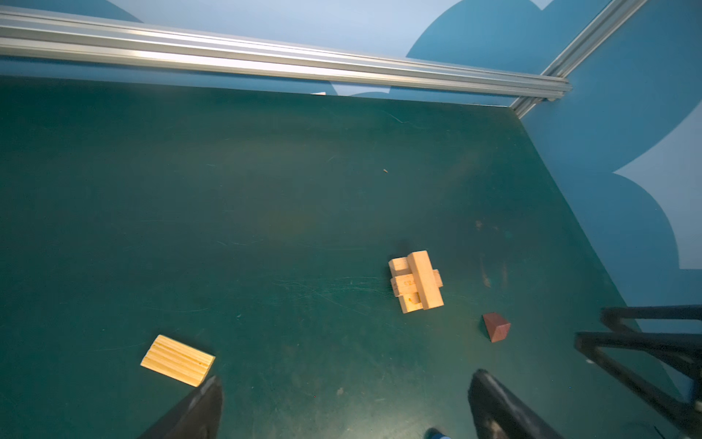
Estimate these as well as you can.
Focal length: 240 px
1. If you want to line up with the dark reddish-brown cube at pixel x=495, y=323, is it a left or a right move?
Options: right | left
right
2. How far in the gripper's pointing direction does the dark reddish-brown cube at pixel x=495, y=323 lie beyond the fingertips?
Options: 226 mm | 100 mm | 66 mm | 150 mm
226 mm
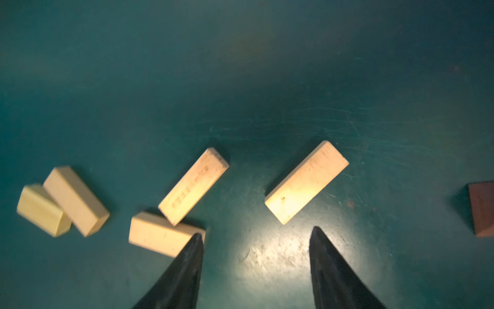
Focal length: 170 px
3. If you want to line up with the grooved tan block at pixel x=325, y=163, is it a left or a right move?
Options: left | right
right
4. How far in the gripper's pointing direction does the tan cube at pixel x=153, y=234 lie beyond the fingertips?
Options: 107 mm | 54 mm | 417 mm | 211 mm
54 mm
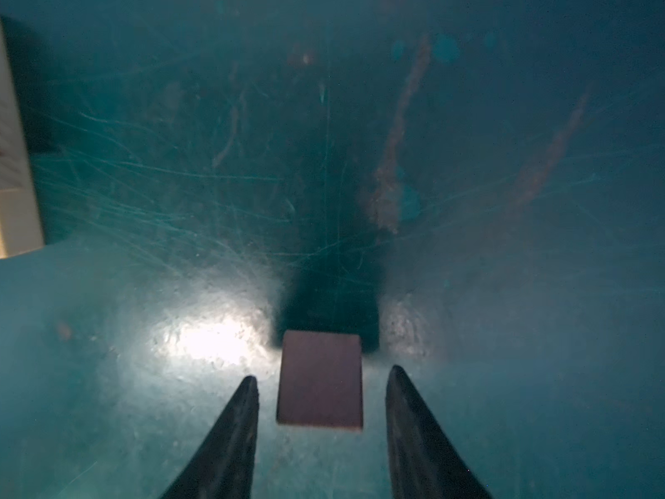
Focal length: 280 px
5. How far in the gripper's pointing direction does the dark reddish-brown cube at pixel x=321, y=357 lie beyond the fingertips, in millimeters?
9 mm.
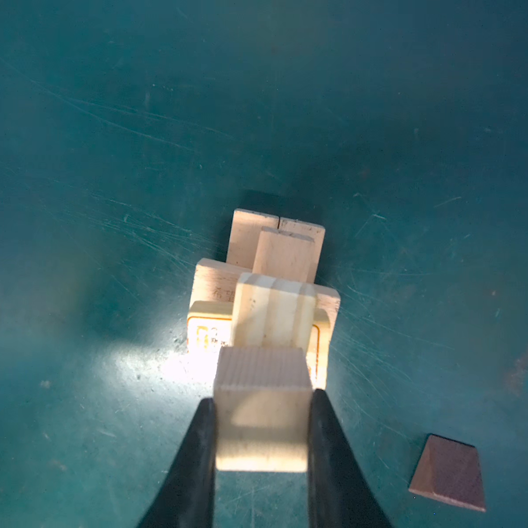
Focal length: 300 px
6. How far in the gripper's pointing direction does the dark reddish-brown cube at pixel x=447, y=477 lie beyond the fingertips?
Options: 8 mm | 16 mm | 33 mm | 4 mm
33 mm
